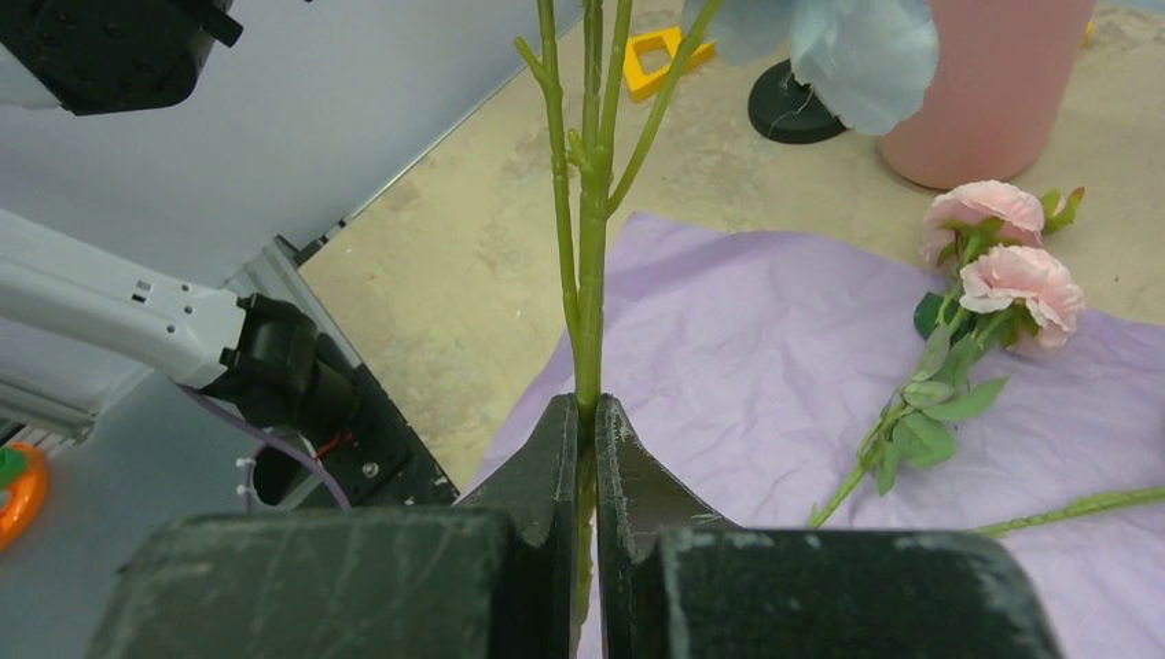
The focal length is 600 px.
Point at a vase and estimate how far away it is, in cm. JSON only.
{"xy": [977, 133], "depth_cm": 42.7}
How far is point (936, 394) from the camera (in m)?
0.366
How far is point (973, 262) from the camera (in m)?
0.414
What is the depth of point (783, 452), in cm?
42.5
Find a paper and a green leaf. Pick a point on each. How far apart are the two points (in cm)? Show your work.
Paper: at (763, 349), depth: about 46.3 cm
Green leaf: at (973, 404), depth: about 35.2 cm
Gap in the image plane: about 9.9 cm
Depth gap = 46.3 - 35.2 = 11.1 cm
Straight-line distance = sqrt(gap in the image plane^2 + depth gap^2) = sqrt(9.9^2 + 11.1^2) = 14.9 cm
